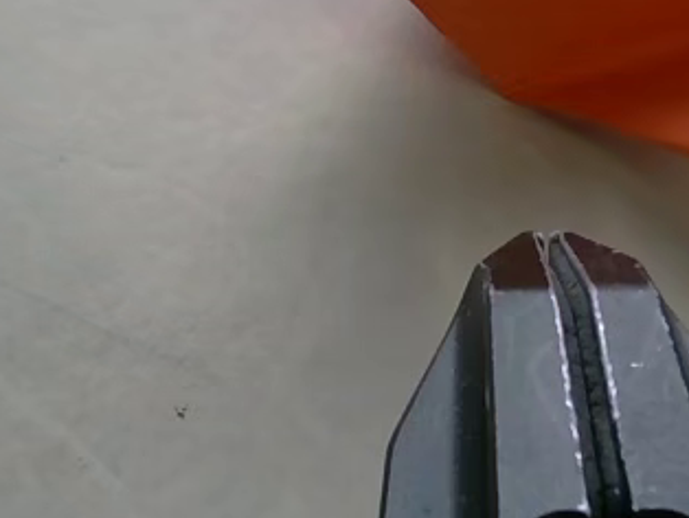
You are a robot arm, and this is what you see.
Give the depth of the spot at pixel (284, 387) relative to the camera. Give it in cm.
11
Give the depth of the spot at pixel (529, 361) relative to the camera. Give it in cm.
7
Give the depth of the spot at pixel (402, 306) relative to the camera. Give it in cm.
13
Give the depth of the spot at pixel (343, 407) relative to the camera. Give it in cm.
12
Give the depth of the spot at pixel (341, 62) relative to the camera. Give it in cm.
15
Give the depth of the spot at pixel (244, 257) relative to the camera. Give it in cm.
12
